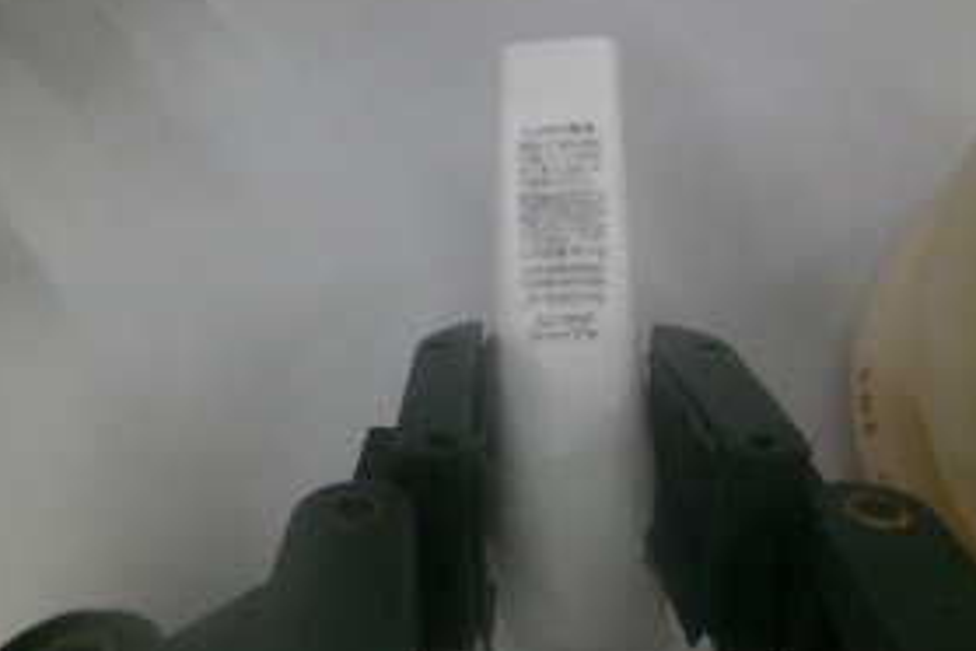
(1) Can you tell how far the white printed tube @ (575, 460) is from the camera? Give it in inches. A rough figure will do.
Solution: About 3 inches
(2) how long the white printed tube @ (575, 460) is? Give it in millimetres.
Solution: About 74 millimetres
